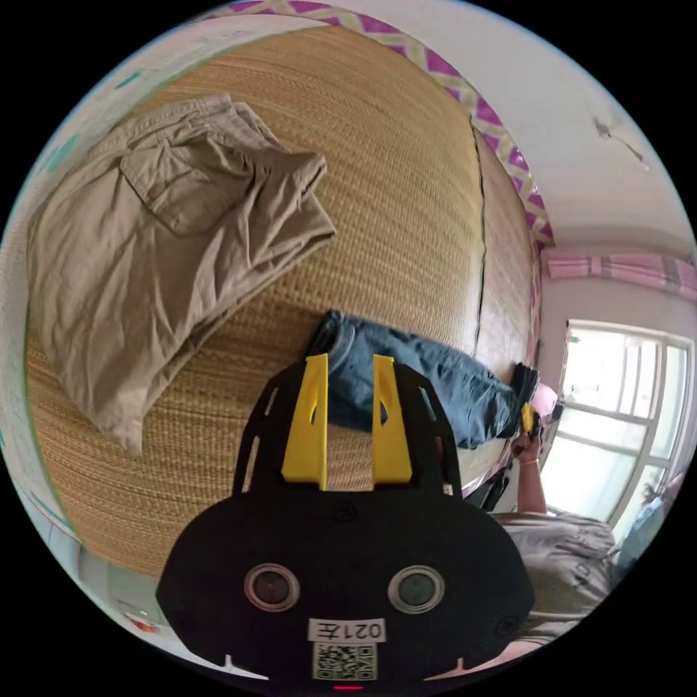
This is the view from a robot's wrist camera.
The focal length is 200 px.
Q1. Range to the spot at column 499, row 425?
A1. Approximately 0.703 m

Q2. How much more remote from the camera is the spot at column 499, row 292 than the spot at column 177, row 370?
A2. Approximately 0.500 m

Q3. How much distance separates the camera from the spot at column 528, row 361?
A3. Approximately 1.205 m

